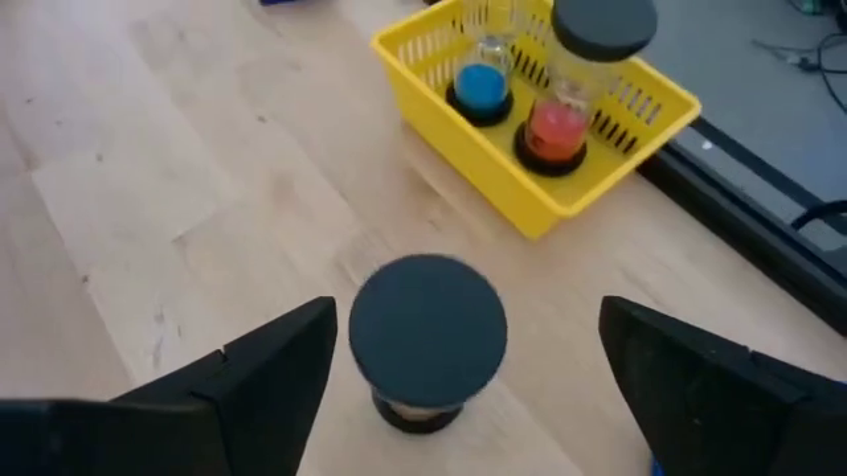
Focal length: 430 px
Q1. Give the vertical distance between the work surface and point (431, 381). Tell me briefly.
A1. Its height is 4 in.

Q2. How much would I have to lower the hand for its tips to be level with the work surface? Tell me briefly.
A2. The tips are 4 in up.

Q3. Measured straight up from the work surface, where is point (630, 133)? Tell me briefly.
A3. Its height is 1 in.

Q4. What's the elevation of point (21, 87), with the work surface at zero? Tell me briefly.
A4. It's 0 in up.

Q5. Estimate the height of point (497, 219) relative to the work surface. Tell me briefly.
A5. Its height is 0 in.

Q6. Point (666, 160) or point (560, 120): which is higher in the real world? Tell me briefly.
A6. Point (560, 120) is higher.

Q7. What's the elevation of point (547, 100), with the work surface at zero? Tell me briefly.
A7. It's 2 in up.

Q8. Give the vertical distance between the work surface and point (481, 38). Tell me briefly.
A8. Its height is 2 in.

